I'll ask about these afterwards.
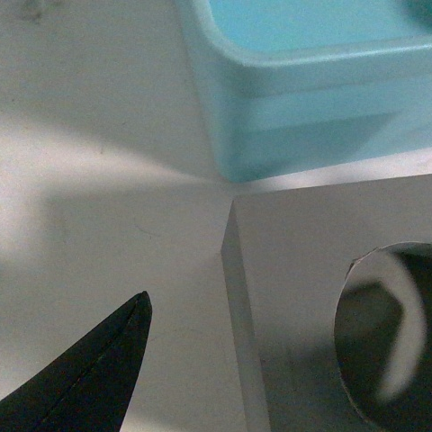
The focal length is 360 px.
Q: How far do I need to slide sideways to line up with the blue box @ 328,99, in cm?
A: 1.3 right
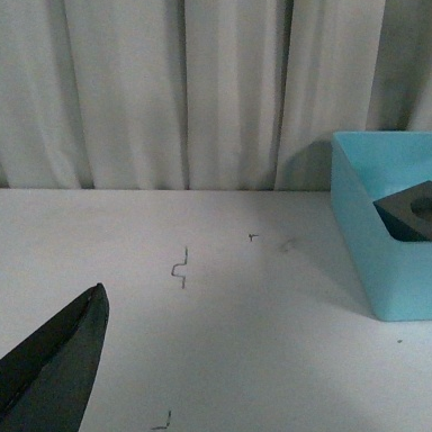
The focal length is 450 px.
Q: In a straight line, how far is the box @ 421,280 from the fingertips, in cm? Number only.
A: 34.0
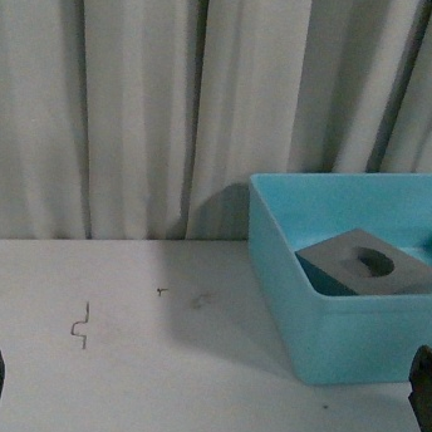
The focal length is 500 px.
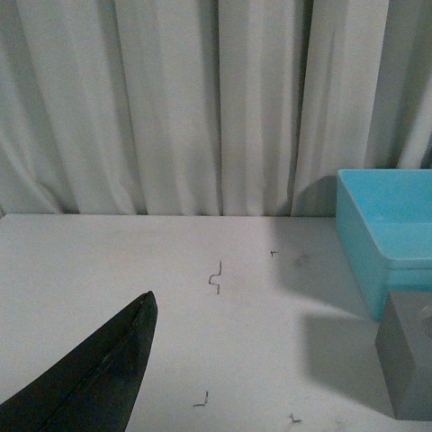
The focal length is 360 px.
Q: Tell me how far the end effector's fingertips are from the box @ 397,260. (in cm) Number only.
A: 30.4
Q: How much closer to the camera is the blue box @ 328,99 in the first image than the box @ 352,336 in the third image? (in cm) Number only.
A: 29.1
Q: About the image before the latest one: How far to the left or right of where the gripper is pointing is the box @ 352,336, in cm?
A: 15.4 right
